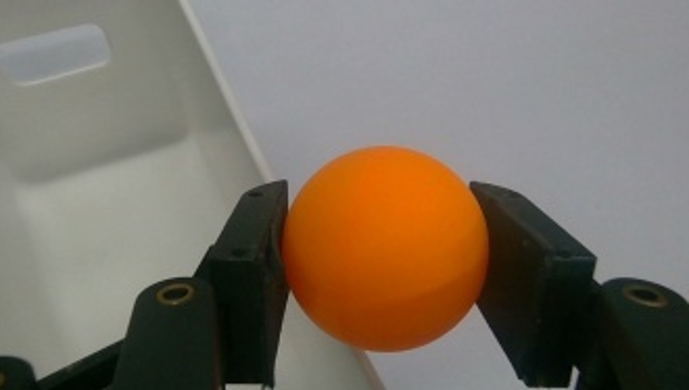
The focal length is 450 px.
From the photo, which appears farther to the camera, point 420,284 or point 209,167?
point 209,167

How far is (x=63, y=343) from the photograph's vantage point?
0.625 feet

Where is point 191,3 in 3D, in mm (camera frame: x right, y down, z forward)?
(-99, -124, 293)

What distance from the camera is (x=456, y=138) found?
27.4cm

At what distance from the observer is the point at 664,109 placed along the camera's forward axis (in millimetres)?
312

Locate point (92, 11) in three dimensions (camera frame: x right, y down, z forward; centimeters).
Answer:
(-9.7, -7.1, 17.4)

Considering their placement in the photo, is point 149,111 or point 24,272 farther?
point 149,111

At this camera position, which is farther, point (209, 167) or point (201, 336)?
point (209, 167)

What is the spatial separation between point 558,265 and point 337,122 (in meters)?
0.21

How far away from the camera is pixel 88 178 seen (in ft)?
0.74

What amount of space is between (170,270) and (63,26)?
111 mm

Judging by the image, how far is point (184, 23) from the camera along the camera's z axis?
0.17 meters

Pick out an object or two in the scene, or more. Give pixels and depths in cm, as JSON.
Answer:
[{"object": "orange ball", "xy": [385, 247], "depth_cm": 7.5}, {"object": "white bin", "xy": [46, 203], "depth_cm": 21.7}]

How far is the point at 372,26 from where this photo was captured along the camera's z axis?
1.001 ft

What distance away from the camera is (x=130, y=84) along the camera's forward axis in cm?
20.6

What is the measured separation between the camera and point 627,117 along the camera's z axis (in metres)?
0.30

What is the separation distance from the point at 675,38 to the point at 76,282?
0.42 m

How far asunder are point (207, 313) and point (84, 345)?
167 mm
